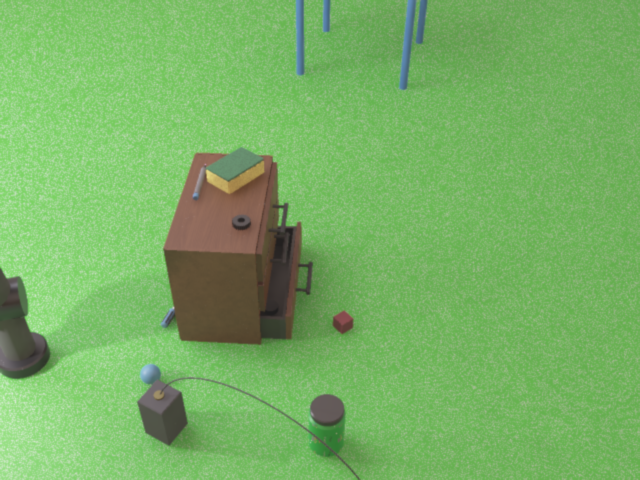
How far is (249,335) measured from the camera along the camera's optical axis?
1.526m

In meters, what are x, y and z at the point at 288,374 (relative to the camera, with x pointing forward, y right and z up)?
(1.485, -0.068, -0.291)

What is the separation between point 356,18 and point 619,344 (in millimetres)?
1839

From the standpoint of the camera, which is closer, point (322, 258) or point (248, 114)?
point (322, 258)

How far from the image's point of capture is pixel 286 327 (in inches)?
59.81

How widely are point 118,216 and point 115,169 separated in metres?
0.227

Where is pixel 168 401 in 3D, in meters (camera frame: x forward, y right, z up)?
(1.298, -0.287, -0.306)

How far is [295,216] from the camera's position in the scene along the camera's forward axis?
1.890 metres

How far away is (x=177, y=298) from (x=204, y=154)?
0.366 metres

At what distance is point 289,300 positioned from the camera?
1529 mm

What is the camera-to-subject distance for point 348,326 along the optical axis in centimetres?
156.9

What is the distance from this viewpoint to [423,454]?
4.408ft

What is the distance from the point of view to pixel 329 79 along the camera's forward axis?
97.57 inches

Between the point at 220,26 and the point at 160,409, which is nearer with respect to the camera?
the point at 160,409

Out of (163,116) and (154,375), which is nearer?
(154,375)

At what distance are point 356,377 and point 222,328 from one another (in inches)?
12.34

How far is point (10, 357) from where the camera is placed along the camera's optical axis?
145.1 centimetres
